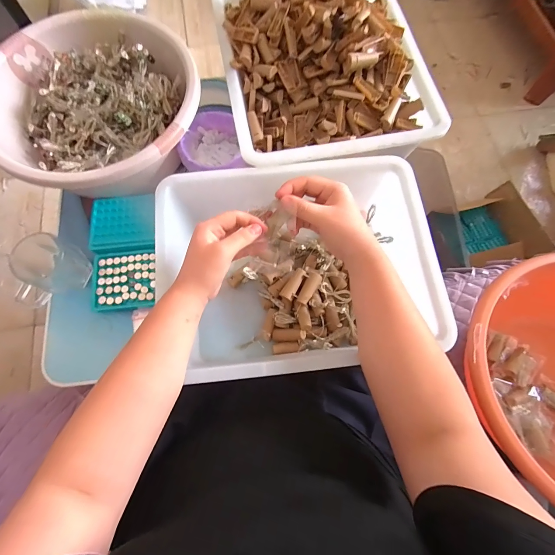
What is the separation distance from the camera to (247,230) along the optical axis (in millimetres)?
344

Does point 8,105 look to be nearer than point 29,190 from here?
Yes

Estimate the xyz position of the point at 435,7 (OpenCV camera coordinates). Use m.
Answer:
(0.735, -1.259, 1.408)

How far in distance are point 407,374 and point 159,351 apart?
0.256 m

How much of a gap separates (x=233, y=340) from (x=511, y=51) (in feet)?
5.676

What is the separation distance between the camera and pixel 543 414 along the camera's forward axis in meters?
0.467

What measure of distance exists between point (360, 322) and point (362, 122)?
331 millimetres

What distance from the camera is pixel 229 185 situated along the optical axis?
16.61 inches

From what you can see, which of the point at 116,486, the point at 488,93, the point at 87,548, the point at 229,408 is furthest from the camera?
the point at 488,93

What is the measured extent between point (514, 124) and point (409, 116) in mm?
1107

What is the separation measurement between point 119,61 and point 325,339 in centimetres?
59.0

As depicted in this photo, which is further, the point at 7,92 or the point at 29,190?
the point at 29,190

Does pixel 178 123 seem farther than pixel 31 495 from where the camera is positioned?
Yes

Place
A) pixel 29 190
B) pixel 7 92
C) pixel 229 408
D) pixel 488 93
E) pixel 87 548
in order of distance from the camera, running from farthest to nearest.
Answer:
pixel 488 93 → pixel 29 190 → pixel 7 92 → pixel 229 408 → pixel 87 548

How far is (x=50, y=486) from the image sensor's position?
25.5 cm

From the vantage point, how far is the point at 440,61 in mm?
1311

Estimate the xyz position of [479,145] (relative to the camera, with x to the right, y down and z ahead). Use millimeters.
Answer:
(812, -531, 1213)

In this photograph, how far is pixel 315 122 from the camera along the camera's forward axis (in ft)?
1.701

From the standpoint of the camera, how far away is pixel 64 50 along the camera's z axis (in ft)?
1.664

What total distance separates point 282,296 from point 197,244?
0.163 metres

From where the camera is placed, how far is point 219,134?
0.530 meters

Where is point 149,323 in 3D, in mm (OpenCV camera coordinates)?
(-137, 49, 323)

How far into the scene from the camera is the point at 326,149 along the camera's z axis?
44.0cm
